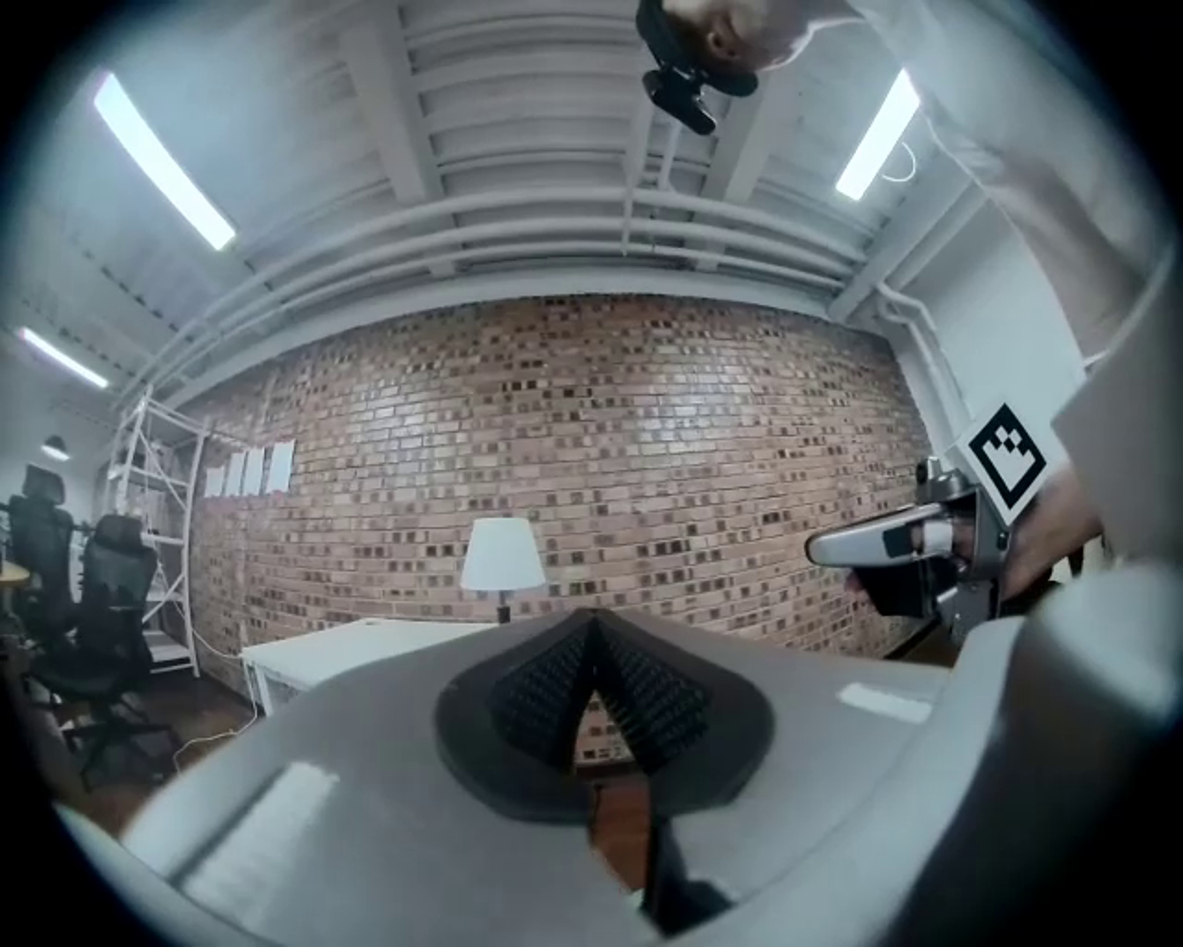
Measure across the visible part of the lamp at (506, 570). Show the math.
Real size ~ 19.4 cm
Edges: (463, 570), (542, 570)
Size in pixels = 542 - 463 = 79 px
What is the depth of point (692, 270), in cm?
158.1
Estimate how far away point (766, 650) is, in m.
0.061
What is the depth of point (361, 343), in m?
1.306
